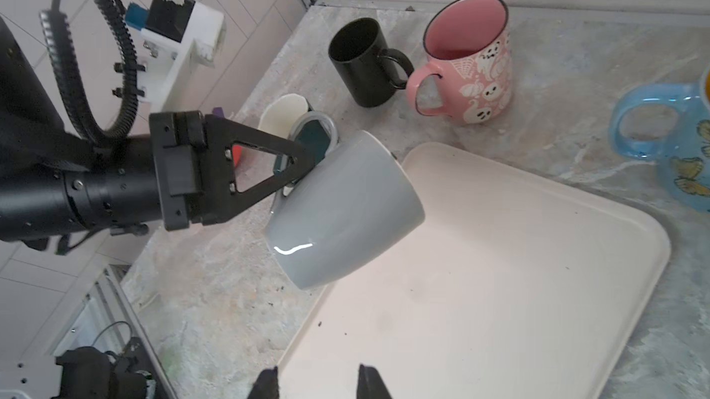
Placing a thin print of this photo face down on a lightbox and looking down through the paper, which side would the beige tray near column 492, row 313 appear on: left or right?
left
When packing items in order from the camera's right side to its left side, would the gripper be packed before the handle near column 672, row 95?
no
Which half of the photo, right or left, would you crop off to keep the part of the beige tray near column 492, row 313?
left
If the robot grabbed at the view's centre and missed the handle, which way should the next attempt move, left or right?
right
